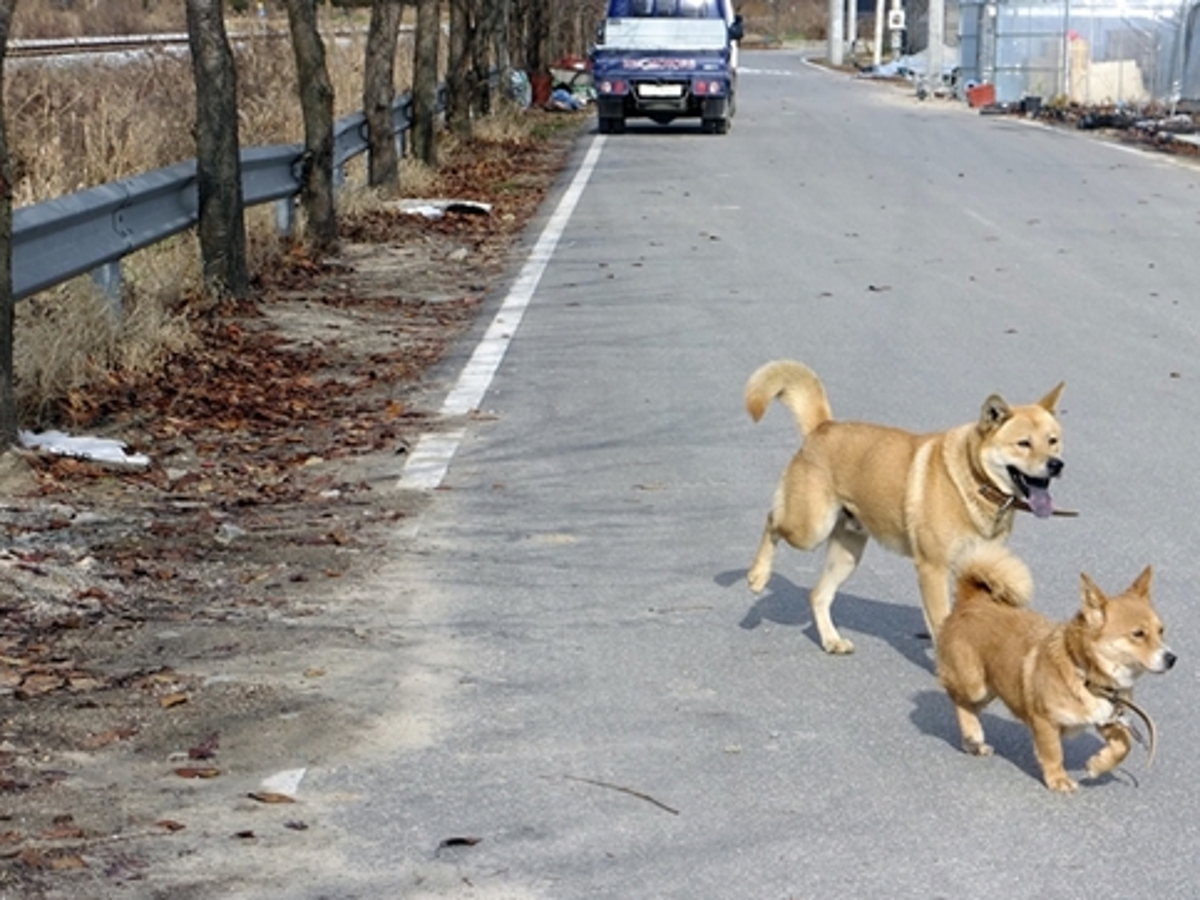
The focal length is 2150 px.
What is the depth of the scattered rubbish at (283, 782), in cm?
542.2
